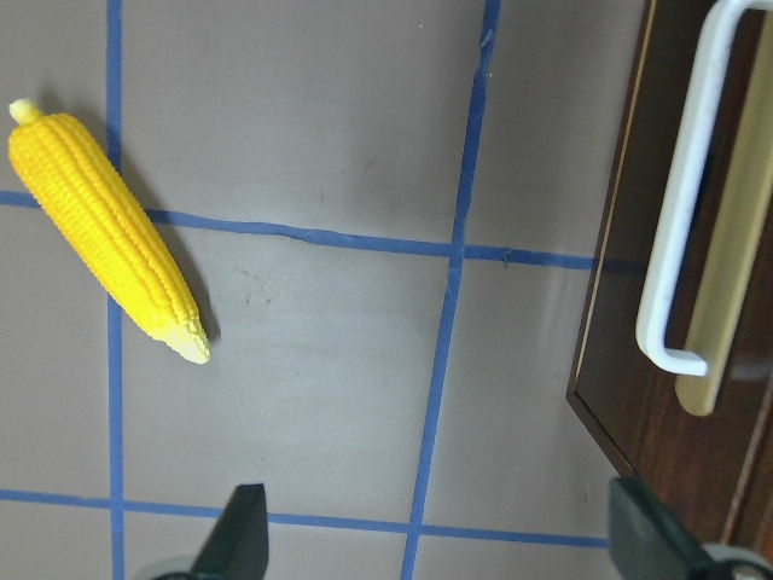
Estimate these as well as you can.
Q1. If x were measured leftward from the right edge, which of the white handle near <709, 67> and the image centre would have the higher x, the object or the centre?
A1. the centre

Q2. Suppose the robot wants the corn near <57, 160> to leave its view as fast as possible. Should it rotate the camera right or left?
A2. right

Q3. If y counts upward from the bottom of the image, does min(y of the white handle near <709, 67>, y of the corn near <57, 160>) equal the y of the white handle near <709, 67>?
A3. no

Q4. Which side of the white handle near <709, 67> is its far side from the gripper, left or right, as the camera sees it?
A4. right

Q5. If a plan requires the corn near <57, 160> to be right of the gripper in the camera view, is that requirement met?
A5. no

